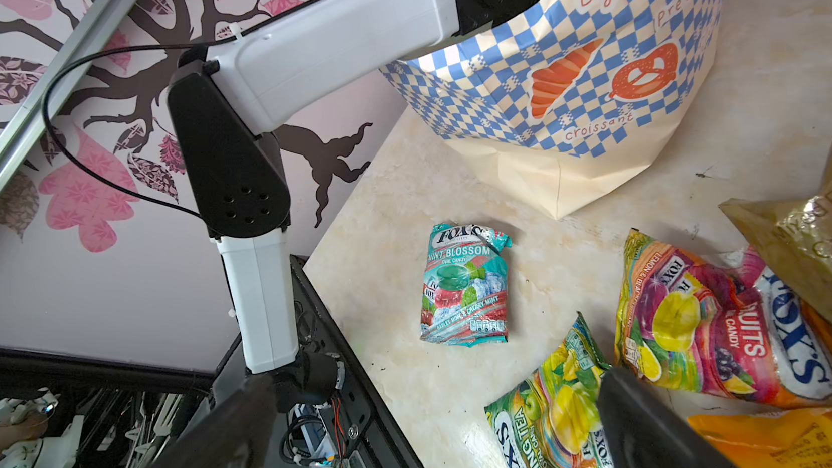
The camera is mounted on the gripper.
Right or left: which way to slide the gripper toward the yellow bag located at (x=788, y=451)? It's right for the yellow bag located at (x=788, y=451).
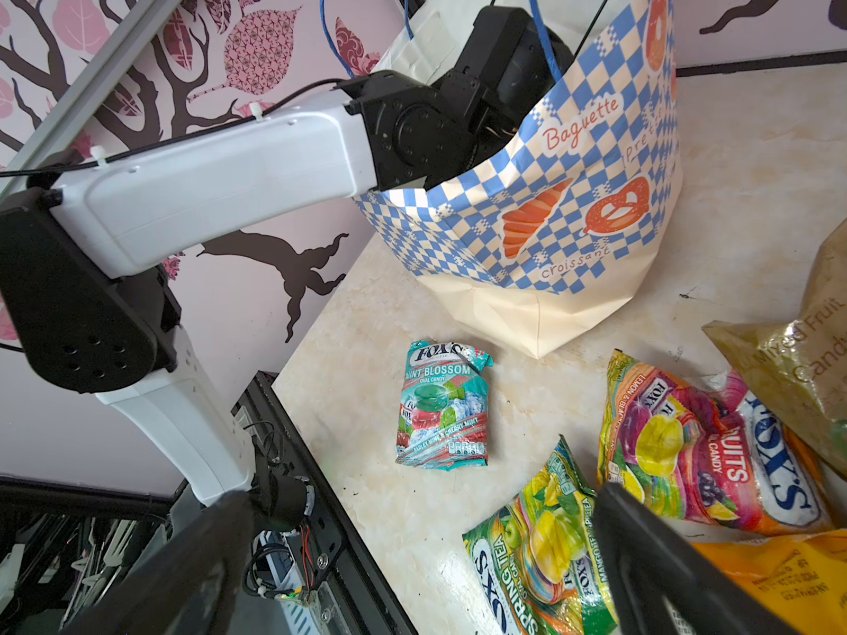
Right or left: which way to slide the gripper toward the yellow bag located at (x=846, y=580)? It's right for the yellow bag located at (x=846, y=580).
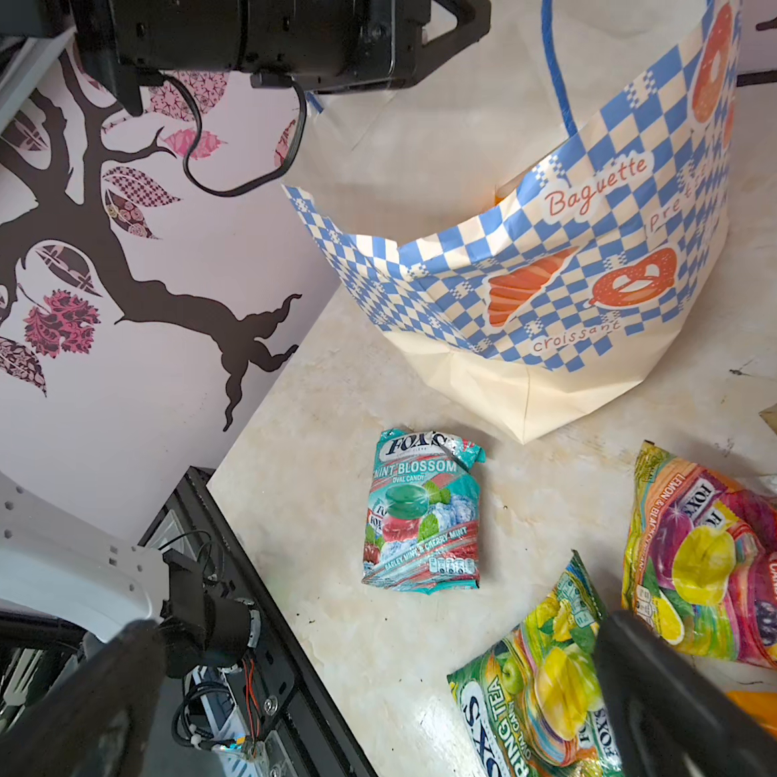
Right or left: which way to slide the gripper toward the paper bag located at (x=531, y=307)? It's right for the paper bag located at (x=531, y=307).
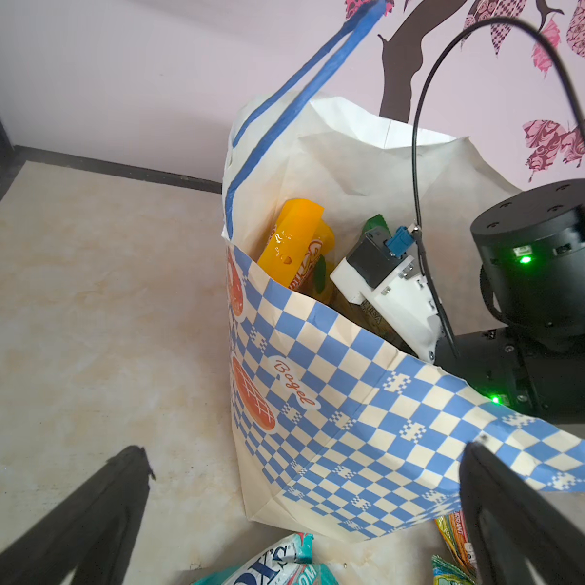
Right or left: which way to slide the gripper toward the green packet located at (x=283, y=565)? It's left for the green packet located at (x=283, y=565).
